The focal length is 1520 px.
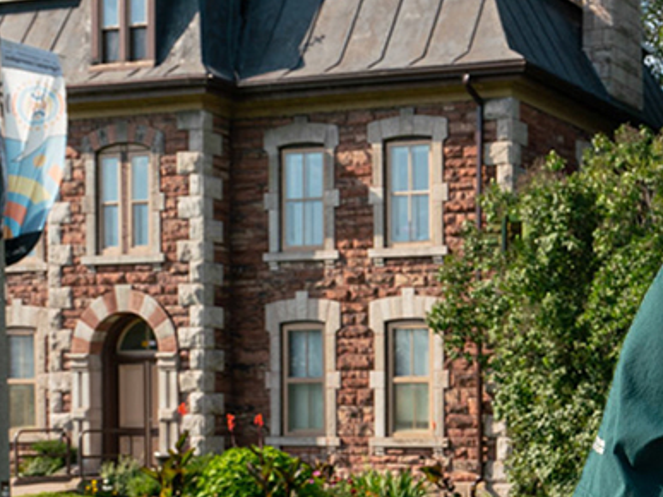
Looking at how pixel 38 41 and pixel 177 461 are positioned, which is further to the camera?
pixel 38 41

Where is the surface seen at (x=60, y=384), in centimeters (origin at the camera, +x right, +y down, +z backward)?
(-363, 193, -2366)

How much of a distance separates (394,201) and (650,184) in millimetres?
4723

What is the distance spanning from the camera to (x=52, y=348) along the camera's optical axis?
2374 cm

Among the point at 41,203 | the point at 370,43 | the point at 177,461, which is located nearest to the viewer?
the point at 41,203

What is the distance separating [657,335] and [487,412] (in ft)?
64.1

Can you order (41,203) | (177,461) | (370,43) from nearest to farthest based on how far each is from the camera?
(41,203), (177,461), (370,43)

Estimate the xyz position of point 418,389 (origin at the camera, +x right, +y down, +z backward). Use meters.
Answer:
(1.26, 1.95, -21.48)

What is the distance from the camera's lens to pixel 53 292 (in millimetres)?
23659

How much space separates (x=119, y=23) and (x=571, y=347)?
8818 mm

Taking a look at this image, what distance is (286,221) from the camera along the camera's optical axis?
22.4 m

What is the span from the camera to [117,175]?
2313 cm

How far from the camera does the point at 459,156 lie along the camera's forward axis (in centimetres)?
2067

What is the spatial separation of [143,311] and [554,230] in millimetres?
7030

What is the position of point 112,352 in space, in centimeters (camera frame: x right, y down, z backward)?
(-296, 149, -2376)

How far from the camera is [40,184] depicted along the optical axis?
12.7m

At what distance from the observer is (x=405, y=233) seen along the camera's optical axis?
69.7 ft

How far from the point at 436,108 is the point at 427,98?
0.18 m

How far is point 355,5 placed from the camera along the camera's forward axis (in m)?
22.4

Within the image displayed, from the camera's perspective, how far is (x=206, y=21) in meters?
22.6

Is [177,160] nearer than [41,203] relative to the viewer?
No

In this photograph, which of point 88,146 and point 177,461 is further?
point 88,146

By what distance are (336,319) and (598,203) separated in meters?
5.03
